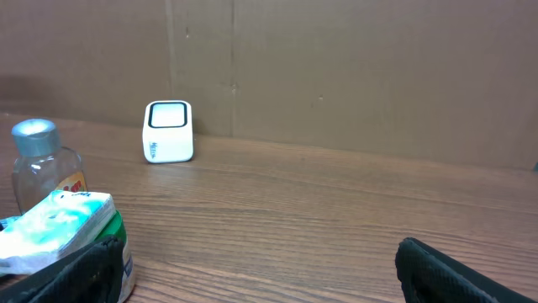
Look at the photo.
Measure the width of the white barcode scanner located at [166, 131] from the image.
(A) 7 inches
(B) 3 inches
B
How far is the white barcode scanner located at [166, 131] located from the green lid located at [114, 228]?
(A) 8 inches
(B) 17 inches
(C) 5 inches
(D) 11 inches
D
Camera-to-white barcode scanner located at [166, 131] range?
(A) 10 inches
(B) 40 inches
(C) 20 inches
C
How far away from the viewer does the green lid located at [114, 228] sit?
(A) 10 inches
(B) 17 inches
A
